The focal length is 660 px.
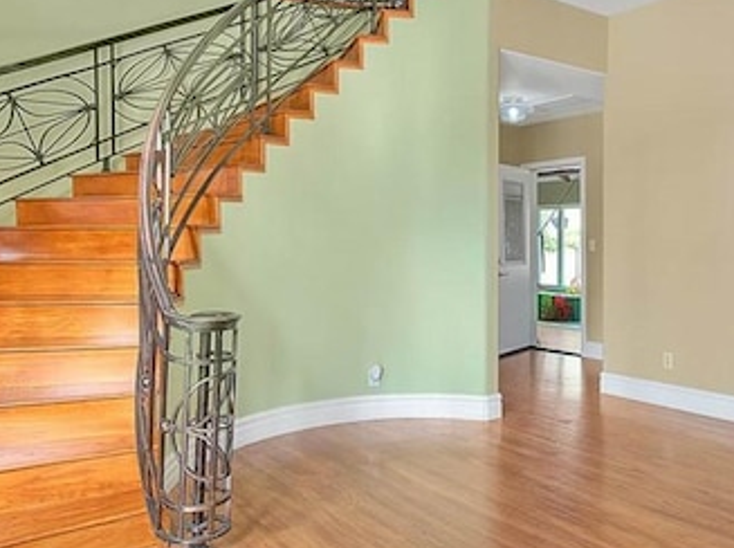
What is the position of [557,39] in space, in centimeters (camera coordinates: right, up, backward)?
(149, 184, -500)

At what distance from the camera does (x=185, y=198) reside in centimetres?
370

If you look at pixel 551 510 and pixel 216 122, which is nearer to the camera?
pixel 551 510

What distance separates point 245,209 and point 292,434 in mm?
1489

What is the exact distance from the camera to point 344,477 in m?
3.61

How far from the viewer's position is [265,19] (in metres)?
4.36

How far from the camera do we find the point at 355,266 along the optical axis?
182 inches

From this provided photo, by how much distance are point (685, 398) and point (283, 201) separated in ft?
10.7

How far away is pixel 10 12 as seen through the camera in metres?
4.38

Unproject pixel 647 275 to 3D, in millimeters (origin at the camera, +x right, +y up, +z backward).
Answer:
(2211, 6, -5147)

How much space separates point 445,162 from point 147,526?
3036 mm

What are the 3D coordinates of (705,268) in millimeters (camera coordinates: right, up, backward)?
(2482, 55, -4776)

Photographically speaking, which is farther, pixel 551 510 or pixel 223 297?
pixel 223 297

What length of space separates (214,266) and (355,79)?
168 cm

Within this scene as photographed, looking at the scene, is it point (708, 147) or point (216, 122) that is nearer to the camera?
point (216, 122)

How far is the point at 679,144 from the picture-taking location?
4897mm

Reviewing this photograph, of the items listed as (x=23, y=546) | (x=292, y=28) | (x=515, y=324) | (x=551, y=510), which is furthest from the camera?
(x=515, y=324)

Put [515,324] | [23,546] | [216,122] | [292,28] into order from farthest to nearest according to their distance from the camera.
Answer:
[515,324] → [292,28] → [216,122] → [23,546]

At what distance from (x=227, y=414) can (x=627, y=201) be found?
385 centimetres

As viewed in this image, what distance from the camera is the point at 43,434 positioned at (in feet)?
8.87

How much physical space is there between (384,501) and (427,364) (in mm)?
1639

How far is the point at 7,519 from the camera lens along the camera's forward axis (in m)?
2.50

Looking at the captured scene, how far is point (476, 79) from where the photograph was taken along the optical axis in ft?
14.9
